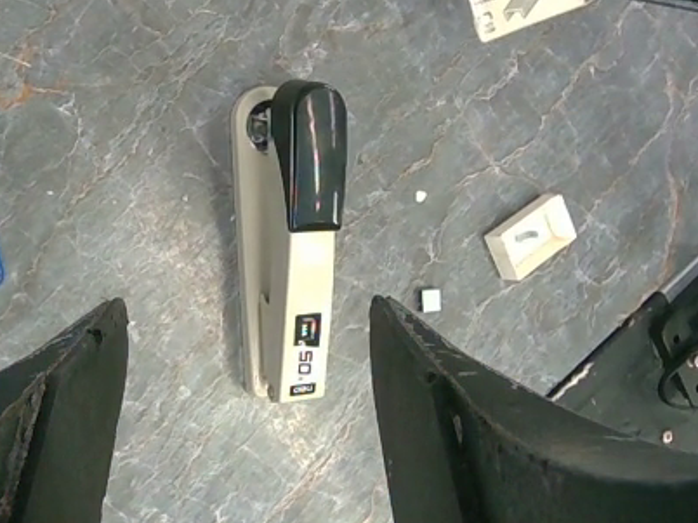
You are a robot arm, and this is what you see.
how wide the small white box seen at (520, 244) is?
Approx. 33 millimeters

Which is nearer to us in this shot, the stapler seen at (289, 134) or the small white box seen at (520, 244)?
The stapler

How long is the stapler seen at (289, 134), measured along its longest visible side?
Approx. 143 millimeters

